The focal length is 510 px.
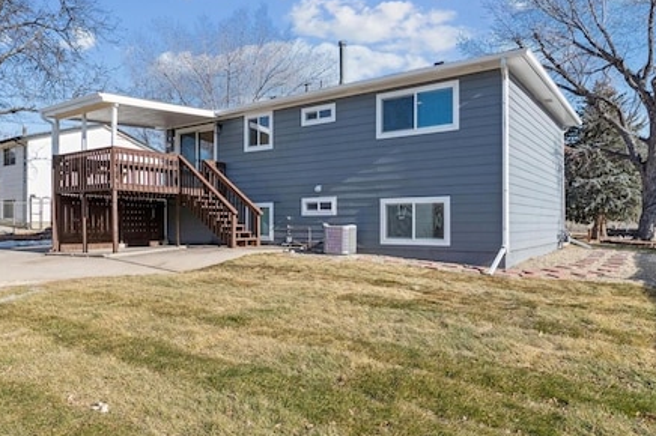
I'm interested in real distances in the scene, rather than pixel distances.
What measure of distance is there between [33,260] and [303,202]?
6.22 metres

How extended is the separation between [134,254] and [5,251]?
3.91 meters

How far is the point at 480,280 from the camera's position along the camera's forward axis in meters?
8.28

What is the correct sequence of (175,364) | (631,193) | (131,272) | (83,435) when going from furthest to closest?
(631,193), (131,272), (175,364), (83,435)

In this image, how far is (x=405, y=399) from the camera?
3314mm

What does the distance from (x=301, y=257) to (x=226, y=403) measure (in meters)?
7.04

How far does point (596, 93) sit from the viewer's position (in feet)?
71.1

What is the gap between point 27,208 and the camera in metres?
24.7

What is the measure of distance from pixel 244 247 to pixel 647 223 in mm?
15588

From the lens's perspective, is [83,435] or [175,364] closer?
[83,435]

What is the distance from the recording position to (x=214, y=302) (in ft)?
20.0

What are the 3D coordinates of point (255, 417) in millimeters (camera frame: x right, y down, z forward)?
(-435, 1175, 2995)

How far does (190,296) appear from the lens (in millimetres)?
6473

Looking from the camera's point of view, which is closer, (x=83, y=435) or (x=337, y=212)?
(x=83, y=435)

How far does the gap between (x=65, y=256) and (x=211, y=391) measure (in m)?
9.51

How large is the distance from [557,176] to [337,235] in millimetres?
8353

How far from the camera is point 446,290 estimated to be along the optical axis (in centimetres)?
725

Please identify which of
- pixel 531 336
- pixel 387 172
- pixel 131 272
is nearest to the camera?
pixel 531 336

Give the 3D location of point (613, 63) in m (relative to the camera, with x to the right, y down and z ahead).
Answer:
(10.77, -5.86, 19.98)

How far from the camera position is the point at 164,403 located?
3146 millimetres

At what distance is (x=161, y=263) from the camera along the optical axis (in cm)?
972

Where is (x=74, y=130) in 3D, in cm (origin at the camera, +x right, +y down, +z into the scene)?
(-1191, -413, 2323)

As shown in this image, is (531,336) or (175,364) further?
(531,336)
